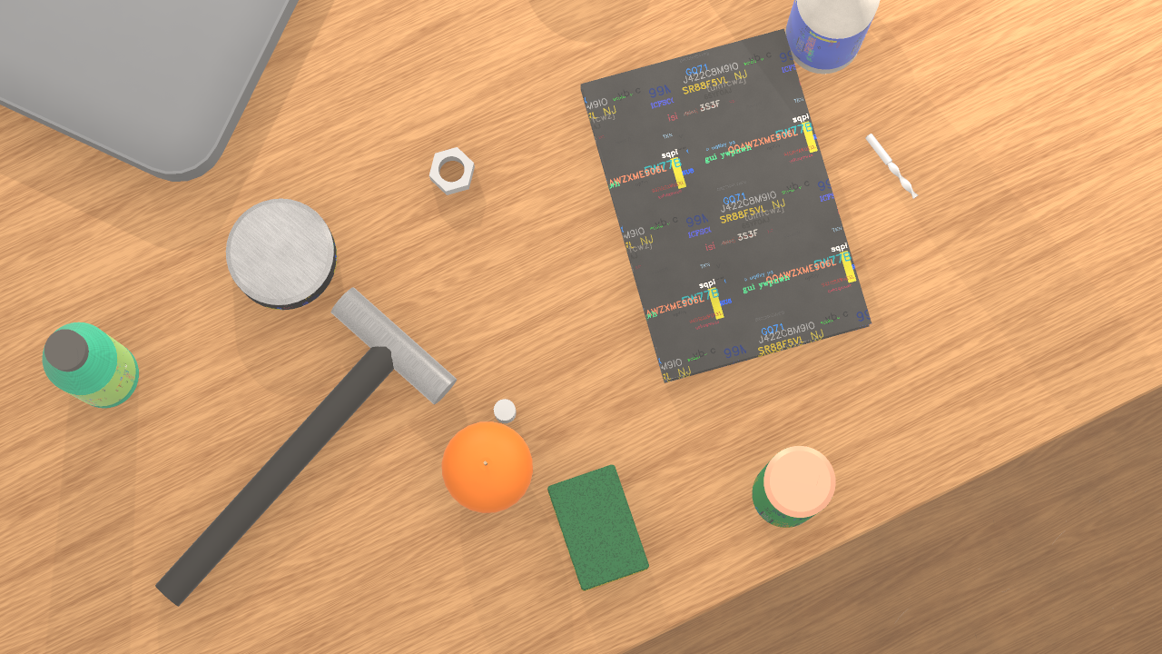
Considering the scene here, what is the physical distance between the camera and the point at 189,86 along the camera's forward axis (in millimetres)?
1979

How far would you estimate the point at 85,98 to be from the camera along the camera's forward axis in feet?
6.488

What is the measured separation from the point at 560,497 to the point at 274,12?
1.503 ft

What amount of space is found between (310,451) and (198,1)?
0.381 meters

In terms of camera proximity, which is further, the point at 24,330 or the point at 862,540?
the point at 862,540

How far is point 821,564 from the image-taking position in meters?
2.646

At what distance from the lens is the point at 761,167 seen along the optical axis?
6.415 feet

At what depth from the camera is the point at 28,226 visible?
196.6 centimetres

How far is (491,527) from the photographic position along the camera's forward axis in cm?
193.2

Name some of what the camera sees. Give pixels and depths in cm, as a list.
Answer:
- hammer (312, 435): 191.7 cm

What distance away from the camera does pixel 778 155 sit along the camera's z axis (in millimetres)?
1957

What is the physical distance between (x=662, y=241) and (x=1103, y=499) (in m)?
0.904

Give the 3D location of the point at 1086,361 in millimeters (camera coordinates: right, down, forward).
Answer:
(401, 28, 1951)

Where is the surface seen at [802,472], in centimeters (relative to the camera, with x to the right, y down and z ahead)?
(16.2, 10.7, 180.4)

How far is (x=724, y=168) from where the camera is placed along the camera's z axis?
1.955 m

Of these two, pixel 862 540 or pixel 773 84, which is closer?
pixel 773 84

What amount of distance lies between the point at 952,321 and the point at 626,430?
27.4 cm
